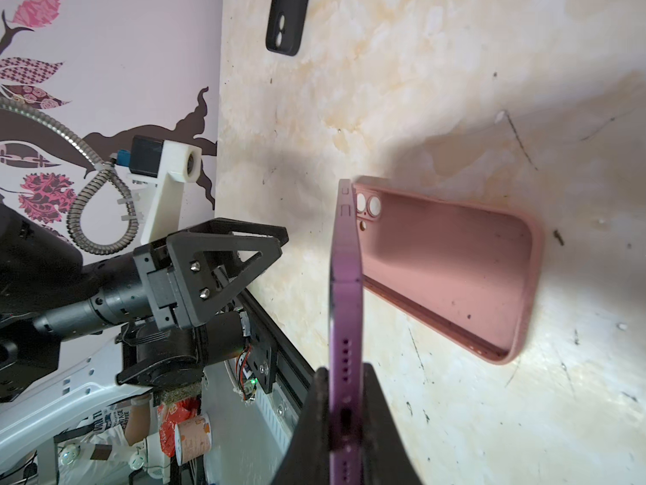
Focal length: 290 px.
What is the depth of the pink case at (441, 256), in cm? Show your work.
Real size ~ 7.4 cm
Endpoints: (429, 326), (451, 202)
Size in the image = sqrt((451 - 429)**2 + (326 - 202)**2) = 126 px
Distance from the camera = focal length * real size / size in the image = 290 * 7.4 / 126 = 17.0 cm
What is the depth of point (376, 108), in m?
0.226
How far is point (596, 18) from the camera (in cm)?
12.0
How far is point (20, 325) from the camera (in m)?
0.229
